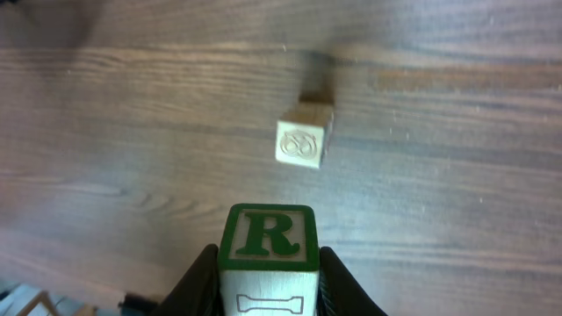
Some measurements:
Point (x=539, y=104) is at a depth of 18.7 centimeters.
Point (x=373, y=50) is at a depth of 20.2 centimeters.
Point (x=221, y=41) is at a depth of 23.0 centimeters.
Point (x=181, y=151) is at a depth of 29.0 centimeters.
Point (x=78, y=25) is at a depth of 26.3 centimeters.
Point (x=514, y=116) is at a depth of 19.4 centimeters.
